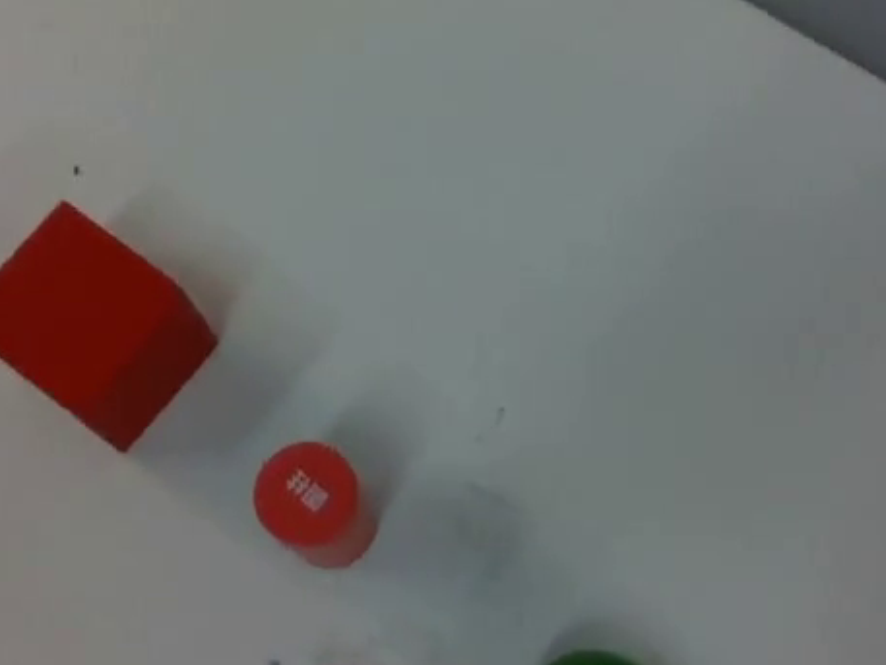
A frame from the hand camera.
Q1. Find the depth of the block seen at column 74, row 313. Use cm. Digits only.
A1. 34.2

Q2. In this image, is the block seen at column 74, row 313 narrower than 10 centimetres?
A2. yes

